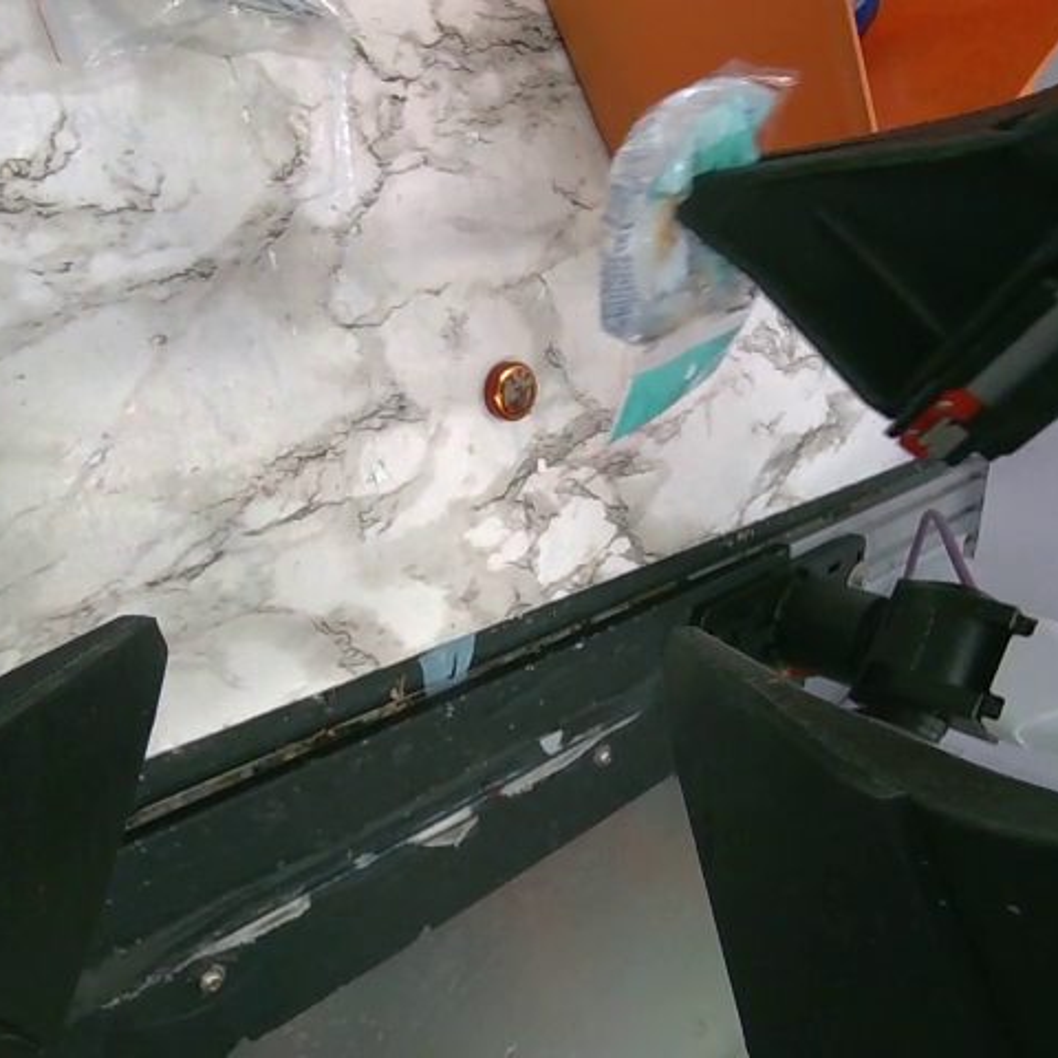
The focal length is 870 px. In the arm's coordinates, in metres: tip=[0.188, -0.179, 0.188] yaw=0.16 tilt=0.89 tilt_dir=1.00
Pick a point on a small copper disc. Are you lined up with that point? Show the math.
Small copper disc: at (510, 391)
Spot straight below the gripper: (80, 491)
Error right in the image ≈ 0.182 m
Error up in the image ≈ 0.021 m
Image right, in the arm's axes = (cos(yaw), sin(yaw)) = (cos(0.16), sin(0.16)) = (0.987, 0.159)
Image up, in the arm's axes = (-sin(yaw), cos(yaw)) = (-0.159, 0.987)
Move = error right × image right + error up × image up = 0.182 × (0.987, 0.159) + 0.021 × (-0.159, 0.987) = (0.176, 0.050) m
New position = tip + move = (0.188, -0.179) + (0.176, 0.050) = (0.364, -0.129) m
Length of the move = √(0.176² + 0.050²) = 0.183 m
Lined up (within 0.02 m)? 0.183 ≥ 0.02, so no
